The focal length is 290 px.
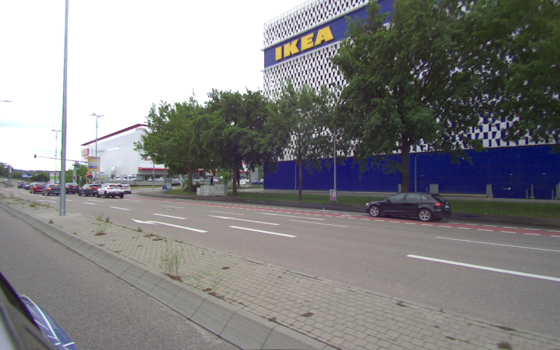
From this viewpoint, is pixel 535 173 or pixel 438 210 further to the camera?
pixel 535 173

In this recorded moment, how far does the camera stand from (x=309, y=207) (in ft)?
75.1

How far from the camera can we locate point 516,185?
28.1m

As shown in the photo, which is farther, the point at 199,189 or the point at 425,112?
the point at 199,189

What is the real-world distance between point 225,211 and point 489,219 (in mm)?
14419

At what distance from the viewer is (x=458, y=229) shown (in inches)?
440

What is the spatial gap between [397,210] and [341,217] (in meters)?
2.82

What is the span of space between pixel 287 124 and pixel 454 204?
51.7ft

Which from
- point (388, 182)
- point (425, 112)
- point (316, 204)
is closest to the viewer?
point (425, 112)

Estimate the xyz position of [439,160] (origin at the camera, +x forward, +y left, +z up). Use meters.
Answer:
(32.70, -18.42, 1.46)

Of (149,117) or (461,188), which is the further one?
(149,117)

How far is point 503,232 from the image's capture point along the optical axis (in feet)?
34.6

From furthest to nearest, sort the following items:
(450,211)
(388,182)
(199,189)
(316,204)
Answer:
(199,189) > (388,182) > (316,204) > (450,211)

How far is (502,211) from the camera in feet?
60.3

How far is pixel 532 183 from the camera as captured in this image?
89.8 feet

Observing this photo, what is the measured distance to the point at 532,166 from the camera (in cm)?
2738

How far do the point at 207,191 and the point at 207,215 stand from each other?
23.2m

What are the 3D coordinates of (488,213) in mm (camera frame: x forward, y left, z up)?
(17795, -13047, -2330)

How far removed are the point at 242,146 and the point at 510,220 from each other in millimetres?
21609

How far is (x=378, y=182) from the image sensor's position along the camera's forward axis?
37.4 m

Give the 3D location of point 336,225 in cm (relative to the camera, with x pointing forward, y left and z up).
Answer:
(1175, -244, -200)

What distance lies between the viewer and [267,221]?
12.5 meters

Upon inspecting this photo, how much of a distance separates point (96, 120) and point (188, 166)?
2565cm
